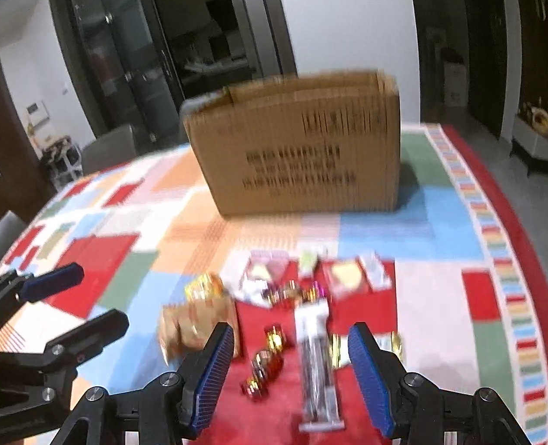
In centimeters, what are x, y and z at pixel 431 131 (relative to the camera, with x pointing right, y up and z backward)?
(32.3, 20.1, -46.9)

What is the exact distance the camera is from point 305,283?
251mm

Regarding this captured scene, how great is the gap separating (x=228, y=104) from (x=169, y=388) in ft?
1.304

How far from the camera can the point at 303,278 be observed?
9.95 inches

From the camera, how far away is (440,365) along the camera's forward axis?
15.8 centimetres

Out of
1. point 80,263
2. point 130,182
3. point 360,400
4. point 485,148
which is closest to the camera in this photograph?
point 360,400

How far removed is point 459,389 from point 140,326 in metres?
0.319

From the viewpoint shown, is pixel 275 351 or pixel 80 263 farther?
pixel 80 263

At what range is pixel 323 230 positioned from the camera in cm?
30.8

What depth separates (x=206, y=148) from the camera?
0.296 m

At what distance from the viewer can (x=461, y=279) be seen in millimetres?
209

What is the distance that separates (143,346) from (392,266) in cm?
27.2

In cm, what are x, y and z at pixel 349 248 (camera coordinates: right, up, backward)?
(8.1, -2.7, -27.8)

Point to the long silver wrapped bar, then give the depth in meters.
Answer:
(317,372), 0.170 meters

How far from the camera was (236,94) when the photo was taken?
1.262ft

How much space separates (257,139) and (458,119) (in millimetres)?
3044

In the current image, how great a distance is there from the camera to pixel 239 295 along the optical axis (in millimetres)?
260

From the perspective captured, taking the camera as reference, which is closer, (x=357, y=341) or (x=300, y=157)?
(x=357, y=341)
